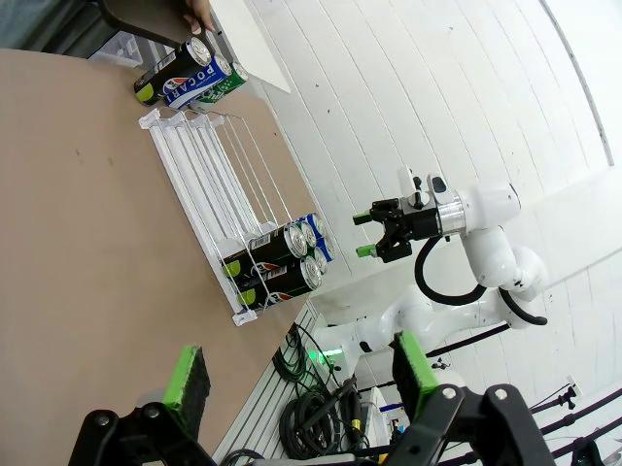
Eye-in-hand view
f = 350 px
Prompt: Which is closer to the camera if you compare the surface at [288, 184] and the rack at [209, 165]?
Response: The rack at [209, 165]

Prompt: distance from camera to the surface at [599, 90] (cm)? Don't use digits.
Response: One hundred fifty centimetres

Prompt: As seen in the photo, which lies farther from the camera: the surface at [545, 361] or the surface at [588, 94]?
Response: The surface at [545, 361]

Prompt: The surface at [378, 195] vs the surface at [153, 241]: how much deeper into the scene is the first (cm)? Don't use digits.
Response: One hundred sixty-two centimetres

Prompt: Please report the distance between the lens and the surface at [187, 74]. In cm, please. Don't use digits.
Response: Fifty centimetres

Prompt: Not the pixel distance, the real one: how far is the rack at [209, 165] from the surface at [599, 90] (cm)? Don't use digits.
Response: Two hundred twenty-nine centimetres

